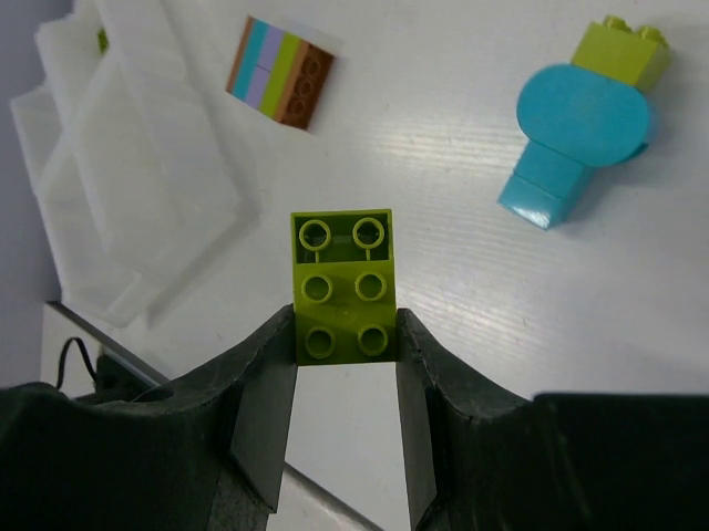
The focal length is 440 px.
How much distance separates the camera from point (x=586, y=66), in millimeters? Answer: roughly 201mm
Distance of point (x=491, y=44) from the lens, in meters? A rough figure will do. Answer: roughly 0.27m
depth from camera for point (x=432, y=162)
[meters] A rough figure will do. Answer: roughly 0.29m
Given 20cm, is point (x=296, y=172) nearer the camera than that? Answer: no
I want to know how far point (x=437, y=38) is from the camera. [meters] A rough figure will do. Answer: roughly 0.29m
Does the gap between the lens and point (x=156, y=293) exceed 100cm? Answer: no
